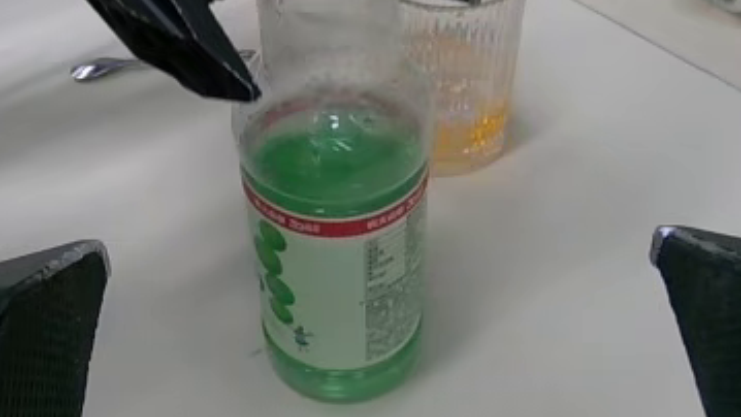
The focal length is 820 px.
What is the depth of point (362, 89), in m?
0.229
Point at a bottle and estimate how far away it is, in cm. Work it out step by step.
Pixel: (335, 137)
Edges: (234, 117), (430, 117)
Apparent size = 430 - 234 = 196 px
True size ~ 5.8 cm
Distance from the camera = focal length * true size / apparent size = 820 * 5.8 / 196 = 24.3 cm
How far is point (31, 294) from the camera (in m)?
0.079
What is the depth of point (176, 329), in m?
0.330
